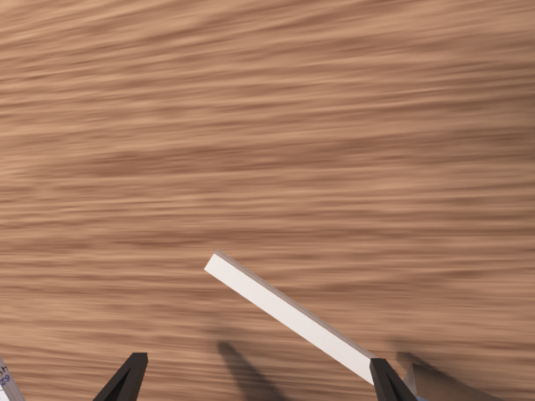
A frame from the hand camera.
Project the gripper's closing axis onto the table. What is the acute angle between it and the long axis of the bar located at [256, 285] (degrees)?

30°

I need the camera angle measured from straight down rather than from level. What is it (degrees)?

23°

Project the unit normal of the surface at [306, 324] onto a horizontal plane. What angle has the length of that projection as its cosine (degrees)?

90°

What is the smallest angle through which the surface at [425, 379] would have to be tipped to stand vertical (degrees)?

0°

